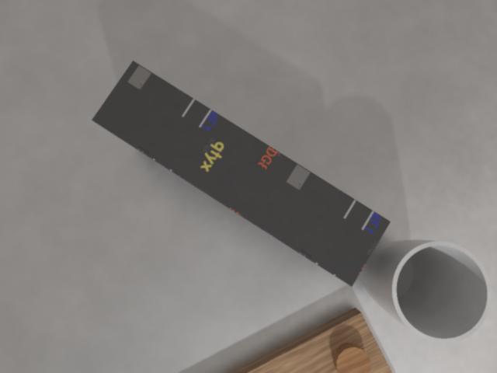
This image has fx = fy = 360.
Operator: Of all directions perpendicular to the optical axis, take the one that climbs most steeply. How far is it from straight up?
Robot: 84°
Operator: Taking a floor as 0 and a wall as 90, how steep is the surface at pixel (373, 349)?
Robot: 0°
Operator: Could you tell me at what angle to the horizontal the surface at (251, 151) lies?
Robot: 0°
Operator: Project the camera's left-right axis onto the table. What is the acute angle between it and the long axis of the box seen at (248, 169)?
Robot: 32°
